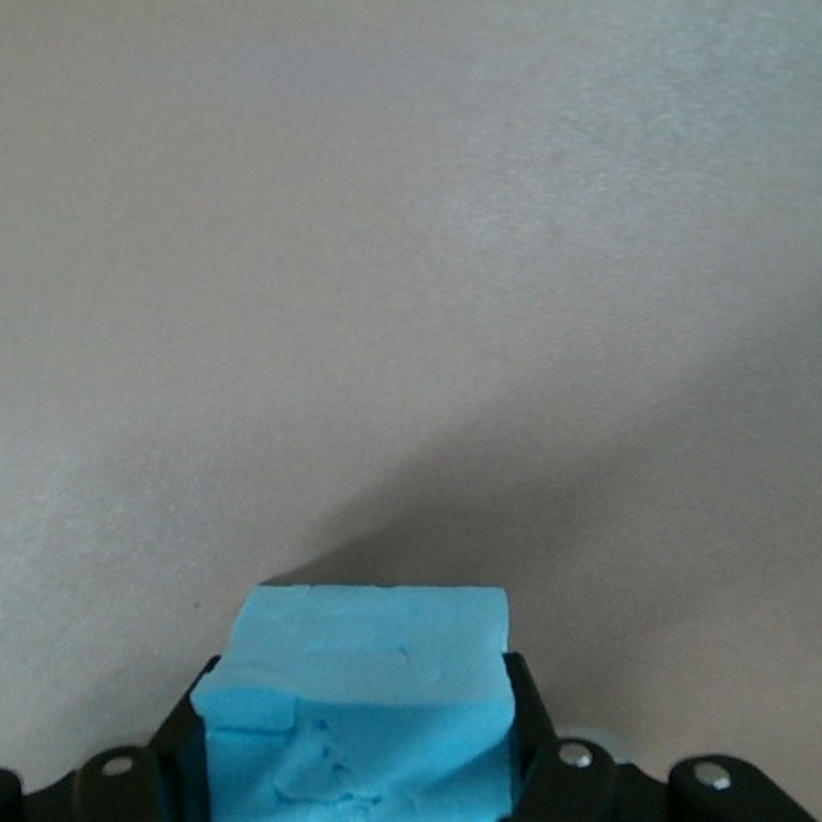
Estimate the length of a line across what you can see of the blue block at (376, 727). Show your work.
Physical size ≈ 5.1 cm
Opposite edges: (209, 727), (508, 727)
Size in the image = 508 - 209 = 299 px
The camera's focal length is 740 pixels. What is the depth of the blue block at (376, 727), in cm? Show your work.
Distance from the camera = focal length × physical size / size in the image = 740 × 5.1 / 299 = 12.6 cm
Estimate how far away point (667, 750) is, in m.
0.181
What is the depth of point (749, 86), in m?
0.165
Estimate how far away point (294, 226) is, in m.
0.173
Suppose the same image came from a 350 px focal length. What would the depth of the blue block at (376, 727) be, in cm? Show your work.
Distance from the camera = focal length × physical size / size in the image = 350 × 5.1 / 299 = 6.0 cm
